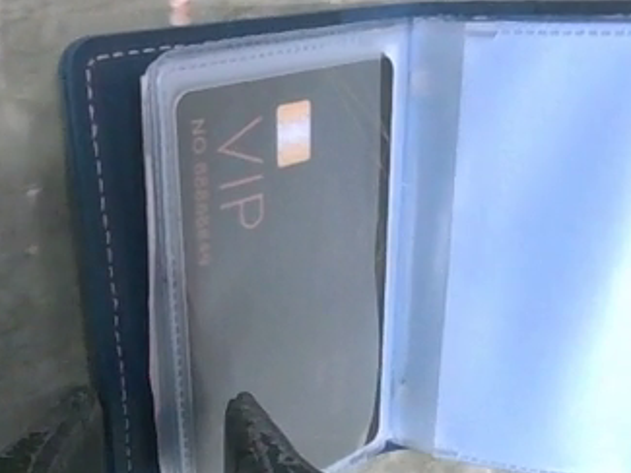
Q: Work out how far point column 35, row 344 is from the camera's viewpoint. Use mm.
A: It's about 140 mm away.
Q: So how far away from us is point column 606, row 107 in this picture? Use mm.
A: Estimated at 166 mm.
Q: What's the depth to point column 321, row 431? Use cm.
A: The depth is 18.1 cm.
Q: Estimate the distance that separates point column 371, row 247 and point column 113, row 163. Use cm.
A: They're about 6.3 cm apart.
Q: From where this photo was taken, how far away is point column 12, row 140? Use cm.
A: Point column 12, row 140 sits about 12.9 cm away.
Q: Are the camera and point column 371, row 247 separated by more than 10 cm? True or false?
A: True.
